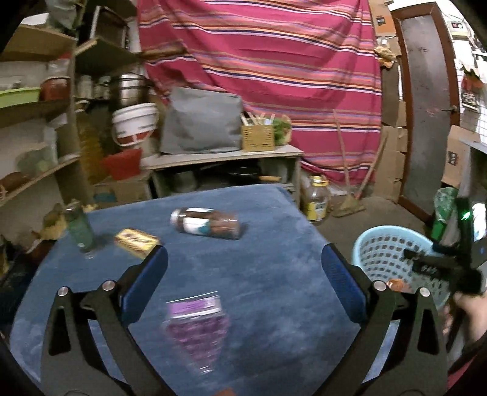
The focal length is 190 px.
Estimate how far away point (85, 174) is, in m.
0.68
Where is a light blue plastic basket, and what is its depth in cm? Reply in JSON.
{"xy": [377, 249], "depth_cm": 35.9}
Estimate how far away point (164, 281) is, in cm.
27.8
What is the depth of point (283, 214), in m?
0.44
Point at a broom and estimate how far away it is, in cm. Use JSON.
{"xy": [350, 205], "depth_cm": 133.4}
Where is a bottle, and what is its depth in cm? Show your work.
Pixel: (191, 220)
Edges: (204, 235), (207, 208)
Size in pixels = √((207 - 204)² + (235 - 208)²) = 27 px
True size ≈ 5.7 cm
Depth = focal length × true size / size in pixels = 190 × 5.7 / 27 = 40.1 cm
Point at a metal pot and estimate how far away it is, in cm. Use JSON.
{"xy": [129, 90], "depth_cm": 82.6}
